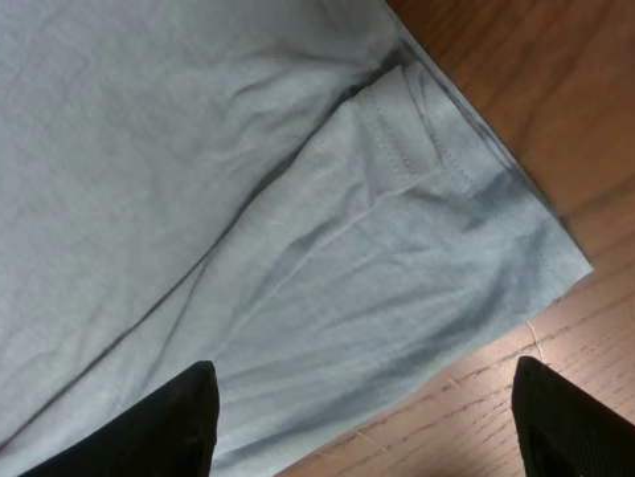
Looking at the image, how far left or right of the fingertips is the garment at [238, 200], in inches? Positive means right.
-2.5
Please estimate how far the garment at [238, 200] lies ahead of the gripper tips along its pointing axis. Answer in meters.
0.133
